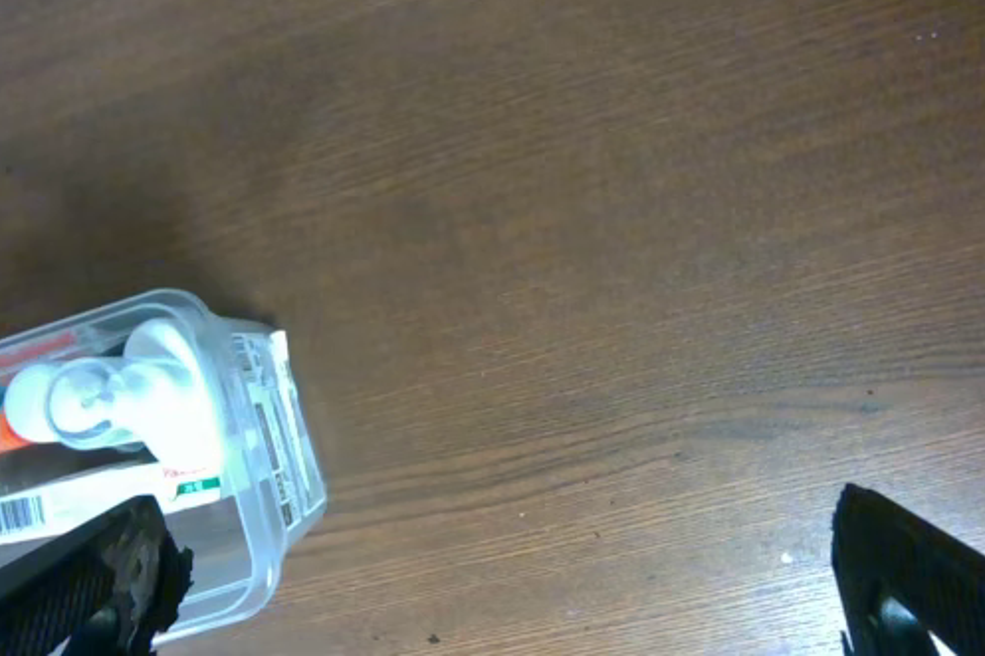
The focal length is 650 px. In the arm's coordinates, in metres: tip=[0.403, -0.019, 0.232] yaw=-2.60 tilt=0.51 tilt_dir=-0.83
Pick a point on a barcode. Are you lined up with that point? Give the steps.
Barcode: pixel (16, 514)
Where the gripper would land: (528, 397)
Error right in the image ≈ -0.241 m
Error up in the image ≈ -0.056 m
Image right, in the arm's axes = (cos(yaw), sin(yaw)) = (cos(-2.60), sin(-2.60)) = (-0.857, -0.516)
Image up, in the arm's axes = (-sin(yaw), cos(yaw)) = (0.516, -0.857)
Move = error right × image right + error up × image up = -0.241 × (-0.857, -0.516) + (-0.056) × (0.516, -0.857) = (0.178, 0.172) m
Target = tip + move = (0.403, -0.019) + (0.178, 0.172) = (0.581, 0.153) m
Length of the move = √(0.178² + 0.172²) = 0.248 m
Lined up (within 0.02 m)? 0.248 ≥ 0.02, so no
